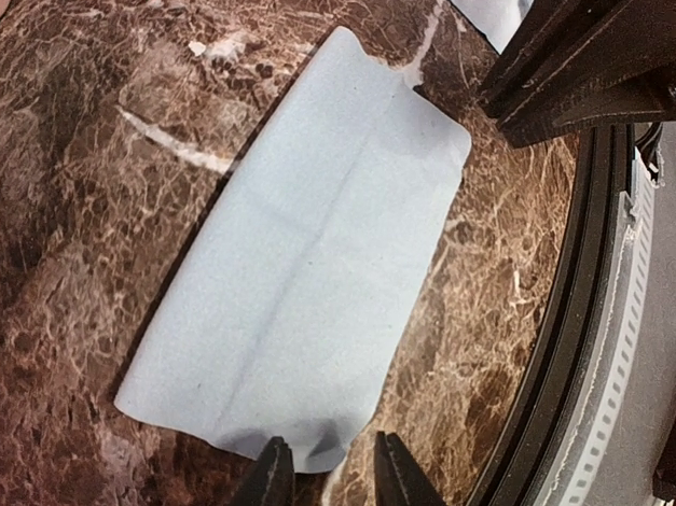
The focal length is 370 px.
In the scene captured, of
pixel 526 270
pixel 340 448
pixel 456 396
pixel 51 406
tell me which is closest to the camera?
pixel 51 406

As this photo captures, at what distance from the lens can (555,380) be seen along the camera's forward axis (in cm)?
15.5

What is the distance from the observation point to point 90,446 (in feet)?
0.245

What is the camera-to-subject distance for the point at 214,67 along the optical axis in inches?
3.88

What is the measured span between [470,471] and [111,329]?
0.141 m

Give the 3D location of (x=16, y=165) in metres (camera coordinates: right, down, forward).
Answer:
(-0.087, -0.024, 0.072)

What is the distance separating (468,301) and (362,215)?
0.177 feet

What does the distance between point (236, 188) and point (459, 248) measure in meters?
0.081

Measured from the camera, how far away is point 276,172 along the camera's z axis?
104 millimetres

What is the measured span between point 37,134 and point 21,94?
1.6 centimetres

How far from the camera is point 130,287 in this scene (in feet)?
0.279

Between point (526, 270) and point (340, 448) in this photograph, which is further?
point (526, 270)

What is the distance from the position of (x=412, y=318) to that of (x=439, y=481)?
0.224 ft

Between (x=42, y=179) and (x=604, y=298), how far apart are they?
0.856ft

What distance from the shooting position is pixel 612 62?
67mm

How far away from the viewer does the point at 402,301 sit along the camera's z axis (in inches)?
4.64

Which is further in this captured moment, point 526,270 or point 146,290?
point 526,270

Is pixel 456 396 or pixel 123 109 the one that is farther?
pixel 456 396

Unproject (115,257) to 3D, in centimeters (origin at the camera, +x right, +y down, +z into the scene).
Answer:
(-5.7, 0.1, 8.4)

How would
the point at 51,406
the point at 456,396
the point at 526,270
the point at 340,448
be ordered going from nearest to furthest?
the point at 51,406 → the point at 340,448 → the point at 456,396 → the point at 526,270

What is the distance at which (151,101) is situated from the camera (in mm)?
90

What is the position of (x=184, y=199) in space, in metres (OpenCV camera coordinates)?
(-0.041, -0.014, 0.093)

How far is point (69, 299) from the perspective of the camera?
0.077 m
